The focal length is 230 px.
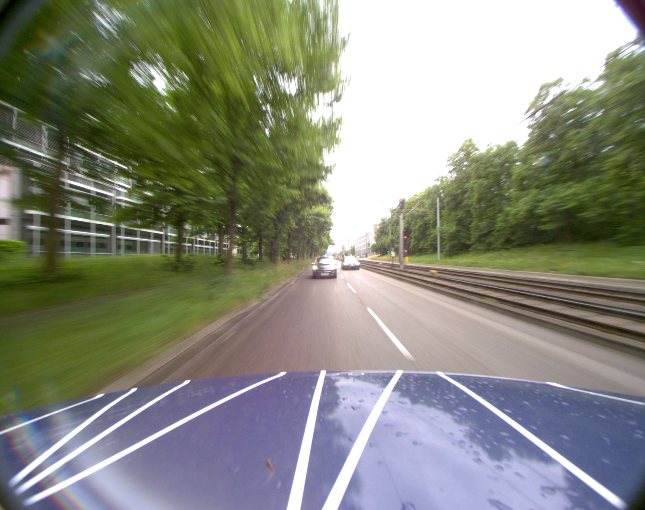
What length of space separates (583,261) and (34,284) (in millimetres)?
32179

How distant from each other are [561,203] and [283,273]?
24479 mm

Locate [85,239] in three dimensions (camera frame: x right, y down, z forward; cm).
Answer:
(-2630, -195, 2500)

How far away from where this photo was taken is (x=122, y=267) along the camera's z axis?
13.2 meters

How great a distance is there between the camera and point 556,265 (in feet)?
62.8

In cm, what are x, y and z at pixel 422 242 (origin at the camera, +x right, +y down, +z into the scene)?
(2106, -313, 4812)

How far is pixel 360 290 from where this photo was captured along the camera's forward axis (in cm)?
1050

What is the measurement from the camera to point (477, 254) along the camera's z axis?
32.1m

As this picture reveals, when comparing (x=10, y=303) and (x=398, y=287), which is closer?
(x=10, y=303)

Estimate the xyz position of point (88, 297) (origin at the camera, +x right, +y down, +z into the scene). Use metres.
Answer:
(-7.92, 1.35, 7.64)

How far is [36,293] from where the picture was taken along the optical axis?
7.46 metres

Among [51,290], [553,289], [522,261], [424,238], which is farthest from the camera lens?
[424,238]

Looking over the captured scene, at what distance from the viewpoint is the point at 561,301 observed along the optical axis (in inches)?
289

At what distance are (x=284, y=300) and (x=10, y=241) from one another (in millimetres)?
24165

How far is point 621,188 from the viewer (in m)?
16.9

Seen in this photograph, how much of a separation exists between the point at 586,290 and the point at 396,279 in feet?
25.2

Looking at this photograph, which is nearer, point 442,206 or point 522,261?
point 522,261

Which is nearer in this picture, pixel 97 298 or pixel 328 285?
pixel 97 298

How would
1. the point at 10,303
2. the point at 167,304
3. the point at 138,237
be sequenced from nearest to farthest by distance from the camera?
the point at 167,304, the point at 10,303, the point at 138,237

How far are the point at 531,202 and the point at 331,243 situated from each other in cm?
3996

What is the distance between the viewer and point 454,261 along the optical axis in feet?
107

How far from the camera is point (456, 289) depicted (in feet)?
35.0

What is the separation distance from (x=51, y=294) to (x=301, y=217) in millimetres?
15617
